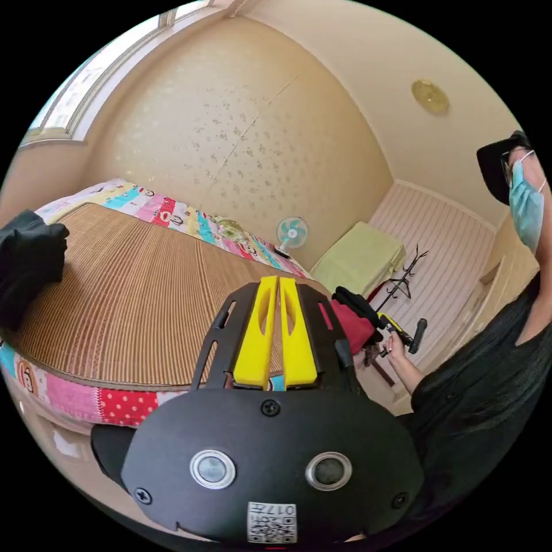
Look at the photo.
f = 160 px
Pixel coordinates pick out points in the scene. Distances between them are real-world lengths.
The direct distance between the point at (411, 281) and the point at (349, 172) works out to 1.97m.
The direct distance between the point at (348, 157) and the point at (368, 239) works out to 1.32m.
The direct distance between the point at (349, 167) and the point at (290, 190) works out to 1.09m.
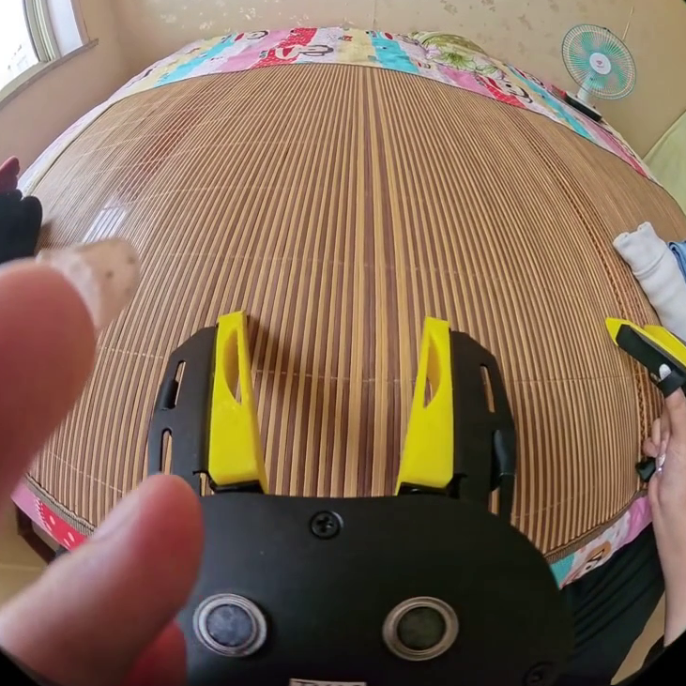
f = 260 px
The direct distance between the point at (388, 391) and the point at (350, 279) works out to 0.09m.
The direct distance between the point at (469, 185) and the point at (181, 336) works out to 0.34m.
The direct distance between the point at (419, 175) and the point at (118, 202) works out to 0.37m.
